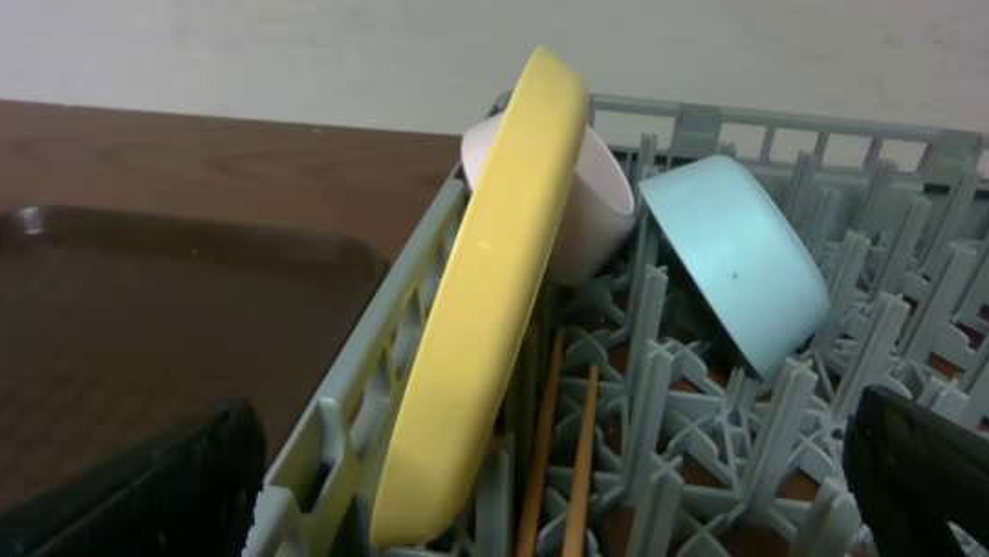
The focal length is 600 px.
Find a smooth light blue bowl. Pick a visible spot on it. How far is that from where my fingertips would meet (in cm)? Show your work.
Where the fingertips would meet: at (544, 442), depth ≈ 9.5 cm
Smooth light blue bowl: at (731, 237), depth ≈ 26.4 cm
Ahead = object depth - fingertip depth = 26.4 - 9.5 = 16.9 cm
Right of the fingertips ≈ 8.3 cm
Down from the fingertips ≈ -2.9 cm
Straight-line distance = √(ahead² + right² + down²) = √(16.9² + 8.3² + (-2.9)²) = 19.1 cm
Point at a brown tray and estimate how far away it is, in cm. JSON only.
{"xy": [145, 317], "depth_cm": 35.6}
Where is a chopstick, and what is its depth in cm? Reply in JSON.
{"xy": [581, 477], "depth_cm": 24.9}
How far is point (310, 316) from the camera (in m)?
0.367
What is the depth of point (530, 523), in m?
0.236
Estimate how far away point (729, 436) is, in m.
0.287
